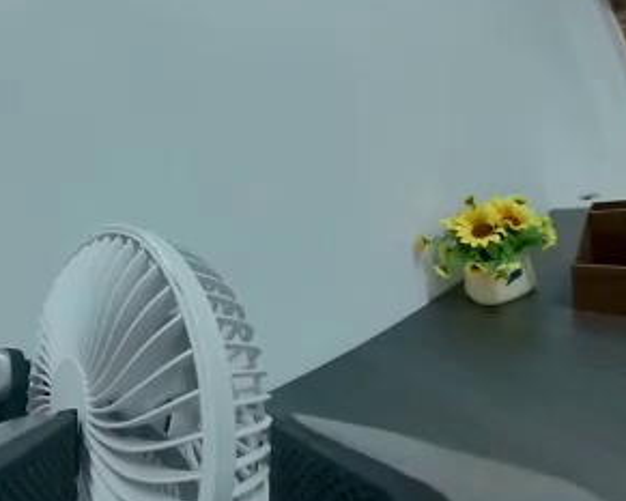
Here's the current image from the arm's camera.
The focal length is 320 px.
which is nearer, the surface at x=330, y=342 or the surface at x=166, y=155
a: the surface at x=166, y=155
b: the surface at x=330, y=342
a
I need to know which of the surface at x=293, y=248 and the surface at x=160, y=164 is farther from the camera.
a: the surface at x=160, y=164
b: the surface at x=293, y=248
b
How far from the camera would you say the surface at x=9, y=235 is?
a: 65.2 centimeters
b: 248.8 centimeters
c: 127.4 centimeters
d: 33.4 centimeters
d
